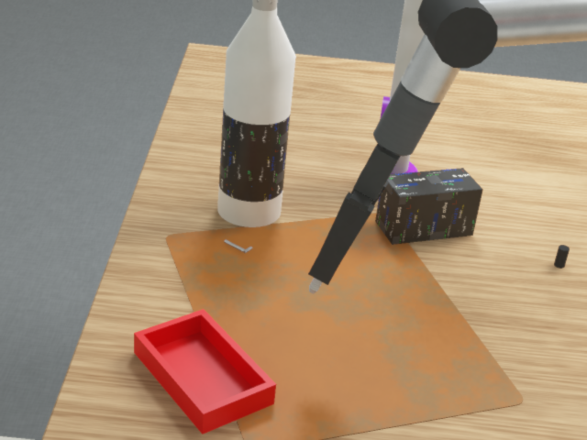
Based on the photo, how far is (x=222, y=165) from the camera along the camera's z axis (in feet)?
4.317

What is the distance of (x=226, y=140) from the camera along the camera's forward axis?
4.231 ft

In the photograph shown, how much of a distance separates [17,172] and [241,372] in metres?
1.920

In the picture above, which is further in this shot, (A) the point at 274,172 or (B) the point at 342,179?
(B) the point at 342,179

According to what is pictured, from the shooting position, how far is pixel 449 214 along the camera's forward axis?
52.53 inches

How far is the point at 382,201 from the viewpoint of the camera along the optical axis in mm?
1344

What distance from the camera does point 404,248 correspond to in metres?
1.325

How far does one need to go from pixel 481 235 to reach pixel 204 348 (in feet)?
1.529

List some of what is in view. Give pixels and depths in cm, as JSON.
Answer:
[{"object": "box", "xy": [428, 205], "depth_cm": 131.4}, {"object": "cap", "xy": [561, 256], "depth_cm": 131.0}]

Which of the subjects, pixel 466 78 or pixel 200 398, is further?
pixel 466 78

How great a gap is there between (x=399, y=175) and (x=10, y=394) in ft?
3.650

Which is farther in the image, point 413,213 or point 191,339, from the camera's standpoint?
point 413,213

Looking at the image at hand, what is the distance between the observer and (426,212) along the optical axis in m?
1.319

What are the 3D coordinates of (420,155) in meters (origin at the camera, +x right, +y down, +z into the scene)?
(0.201, -0.102, 1.561)

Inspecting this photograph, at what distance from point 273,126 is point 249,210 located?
0.126 meters

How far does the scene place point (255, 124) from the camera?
1.255 metres

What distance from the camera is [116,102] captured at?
10.706 feet

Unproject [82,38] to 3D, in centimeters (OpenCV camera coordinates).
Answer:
(-79.0, -68.1, 369.5)
